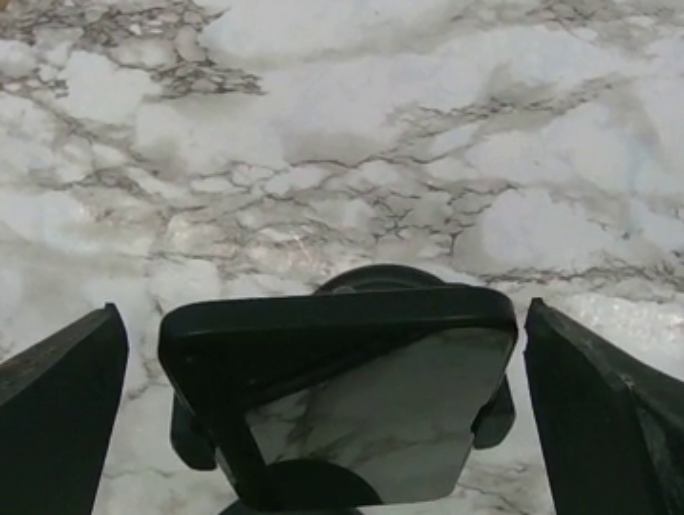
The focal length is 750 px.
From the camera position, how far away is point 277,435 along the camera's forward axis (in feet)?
0.599

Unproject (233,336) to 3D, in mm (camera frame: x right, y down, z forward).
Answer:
(-20, 15, 141)

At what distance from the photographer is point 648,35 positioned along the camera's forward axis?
1.300 ft

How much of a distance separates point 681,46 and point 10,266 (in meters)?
0.398

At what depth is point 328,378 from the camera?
158 mm

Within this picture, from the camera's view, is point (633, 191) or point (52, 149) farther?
point (52, 149)

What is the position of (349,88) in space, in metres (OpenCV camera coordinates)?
(0.004, -0.096, 0.420)

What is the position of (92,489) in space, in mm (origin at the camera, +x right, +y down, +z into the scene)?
(-44, 41, 134)

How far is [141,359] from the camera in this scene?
42.1cm

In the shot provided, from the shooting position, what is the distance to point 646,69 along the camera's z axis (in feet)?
1.295

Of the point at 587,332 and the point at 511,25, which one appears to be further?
the point at 511,25

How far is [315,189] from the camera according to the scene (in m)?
0.416

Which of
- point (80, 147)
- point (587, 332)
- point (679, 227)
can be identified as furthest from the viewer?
point (80, 147)

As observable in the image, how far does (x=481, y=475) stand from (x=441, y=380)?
0.800 feet

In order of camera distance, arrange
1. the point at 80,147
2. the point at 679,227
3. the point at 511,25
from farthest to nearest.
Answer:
the point at 80,147 → the point at 511,25 → the point at 679,227

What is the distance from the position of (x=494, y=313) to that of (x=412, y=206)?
0.878 feet

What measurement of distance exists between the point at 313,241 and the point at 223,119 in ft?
0.293

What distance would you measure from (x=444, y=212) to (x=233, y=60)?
0.153 meters

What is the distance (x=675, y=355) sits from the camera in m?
0.376

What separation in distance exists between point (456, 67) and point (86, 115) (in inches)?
8.62

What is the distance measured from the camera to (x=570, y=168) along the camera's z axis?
39.5 cm

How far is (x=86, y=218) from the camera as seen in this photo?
0.436 metres

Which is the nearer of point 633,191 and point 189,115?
point 633,191
